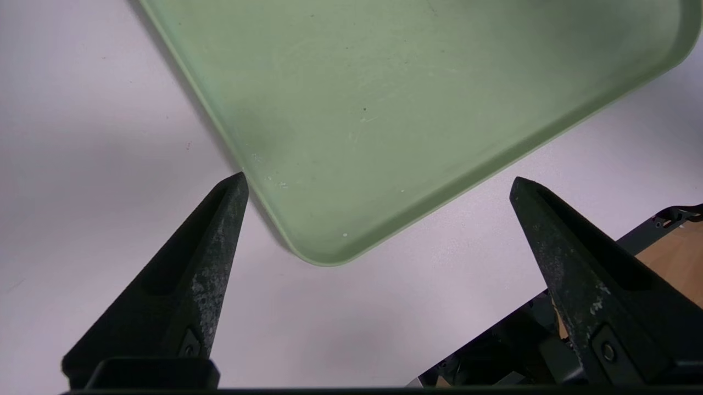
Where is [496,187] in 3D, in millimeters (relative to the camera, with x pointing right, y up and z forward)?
(118, 10, 288)

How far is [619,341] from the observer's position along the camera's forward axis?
0.240ft

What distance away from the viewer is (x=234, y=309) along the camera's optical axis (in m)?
0.248

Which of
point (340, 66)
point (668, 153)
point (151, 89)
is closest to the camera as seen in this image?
point (151, 89)

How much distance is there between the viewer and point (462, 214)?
284 millimetres

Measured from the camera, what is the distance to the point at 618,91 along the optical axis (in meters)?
0.300

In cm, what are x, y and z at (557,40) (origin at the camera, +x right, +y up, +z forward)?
(15.9, 12.3, 27.0)

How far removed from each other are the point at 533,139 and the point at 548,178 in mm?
42

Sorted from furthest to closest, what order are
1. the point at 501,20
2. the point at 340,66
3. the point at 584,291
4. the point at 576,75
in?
the point at 576,75 > the point at 501,20 > the point at 340,66 > the point at 584,291

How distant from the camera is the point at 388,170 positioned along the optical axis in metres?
0.254

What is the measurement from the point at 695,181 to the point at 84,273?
537 mm

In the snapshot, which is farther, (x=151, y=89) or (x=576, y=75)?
(x=576, y=75)

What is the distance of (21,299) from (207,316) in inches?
7.98

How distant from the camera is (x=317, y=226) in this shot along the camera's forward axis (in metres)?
0.249

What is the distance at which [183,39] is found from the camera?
0.653ft

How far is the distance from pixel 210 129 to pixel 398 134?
0.408 feet

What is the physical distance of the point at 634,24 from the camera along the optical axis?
11.38 inches

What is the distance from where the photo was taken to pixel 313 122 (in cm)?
23.1

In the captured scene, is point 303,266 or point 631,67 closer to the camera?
point 303,266

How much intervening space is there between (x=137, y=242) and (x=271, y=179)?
0.299 feet

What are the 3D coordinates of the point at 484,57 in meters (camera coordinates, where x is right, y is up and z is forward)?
(0.097, 0.104, 0.256)

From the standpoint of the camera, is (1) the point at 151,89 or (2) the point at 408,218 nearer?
(1) the point at 151,89

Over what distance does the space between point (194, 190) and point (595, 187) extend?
33.6cm
